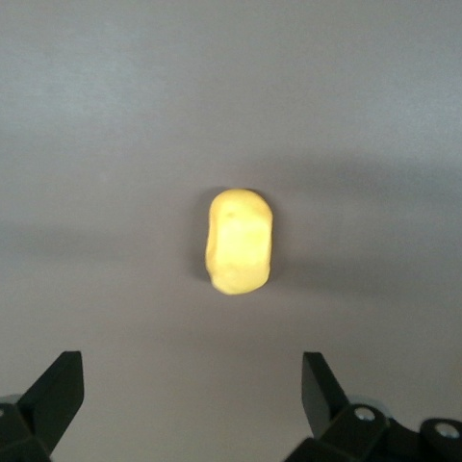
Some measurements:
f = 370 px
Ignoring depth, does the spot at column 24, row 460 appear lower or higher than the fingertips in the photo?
lower
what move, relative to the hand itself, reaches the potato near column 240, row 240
right by 0.028 meters, up by 0.048 meters, forward by 0.124 meters
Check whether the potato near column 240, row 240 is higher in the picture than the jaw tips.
yes
